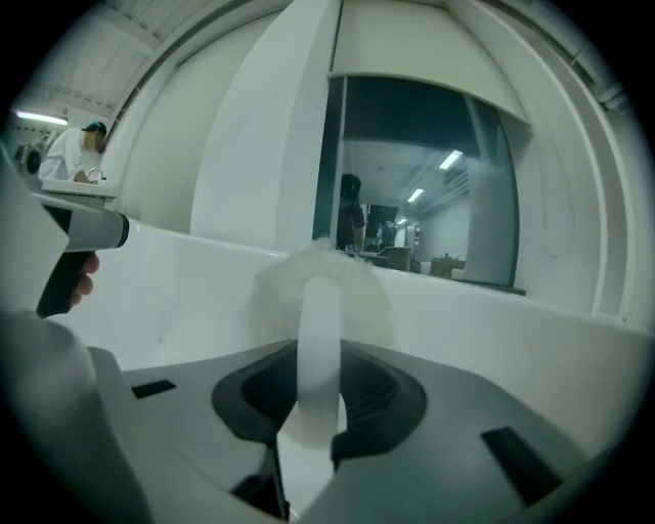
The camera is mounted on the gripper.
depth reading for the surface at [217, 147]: 225mm
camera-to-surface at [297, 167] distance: 255mm
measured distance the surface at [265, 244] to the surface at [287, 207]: 73mm
